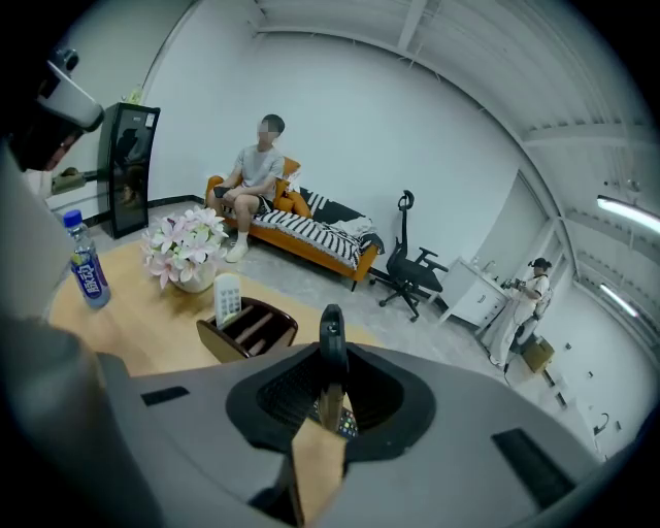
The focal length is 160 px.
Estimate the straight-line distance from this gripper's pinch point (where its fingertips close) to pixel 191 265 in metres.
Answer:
0.305

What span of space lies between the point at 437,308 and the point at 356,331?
2.181m

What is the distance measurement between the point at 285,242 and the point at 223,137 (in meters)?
1.786

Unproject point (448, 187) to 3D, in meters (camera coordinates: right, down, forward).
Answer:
(1.375, -0.929, 1.476)

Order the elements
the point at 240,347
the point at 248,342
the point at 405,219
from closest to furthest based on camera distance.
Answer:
1. the point at 240,347
2. the point at 248,342
3. the point at 405,219

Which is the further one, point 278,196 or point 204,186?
point 204,186

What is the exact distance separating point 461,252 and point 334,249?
1.819 m

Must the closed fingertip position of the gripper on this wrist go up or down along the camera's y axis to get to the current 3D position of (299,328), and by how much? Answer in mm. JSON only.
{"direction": "down", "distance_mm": 111}

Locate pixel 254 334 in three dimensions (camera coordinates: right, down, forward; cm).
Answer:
(-12.0, 10.7, 21.6)

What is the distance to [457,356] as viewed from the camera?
4.003 feet

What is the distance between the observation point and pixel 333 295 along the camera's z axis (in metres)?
1.332

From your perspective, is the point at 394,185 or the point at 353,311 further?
the point at 394,185

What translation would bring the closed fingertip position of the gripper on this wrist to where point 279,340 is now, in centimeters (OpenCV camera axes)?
(-7.3, 6.3, 11.5)

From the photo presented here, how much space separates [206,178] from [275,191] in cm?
129.8

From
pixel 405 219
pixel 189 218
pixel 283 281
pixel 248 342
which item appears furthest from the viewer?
pixel 405 219

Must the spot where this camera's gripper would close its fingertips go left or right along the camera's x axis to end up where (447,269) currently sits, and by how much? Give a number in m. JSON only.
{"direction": "right", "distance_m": 0.994}

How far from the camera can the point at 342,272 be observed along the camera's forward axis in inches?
52.95

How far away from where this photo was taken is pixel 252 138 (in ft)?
4.768

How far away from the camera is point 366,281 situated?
181.6 cm

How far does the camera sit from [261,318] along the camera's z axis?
0.863 ft

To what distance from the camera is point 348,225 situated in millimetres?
1601

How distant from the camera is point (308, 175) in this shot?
163.3cm

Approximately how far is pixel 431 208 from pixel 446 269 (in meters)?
0.869

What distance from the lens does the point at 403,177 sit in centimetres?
152.2

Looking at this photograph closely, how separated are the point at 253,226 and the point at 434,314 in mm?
2353

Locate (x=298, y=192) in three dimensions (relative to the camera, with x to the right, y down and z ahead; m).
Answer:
(-0.368, -0.820, 1.627)

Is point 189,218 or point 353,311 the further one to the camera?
point 353,311
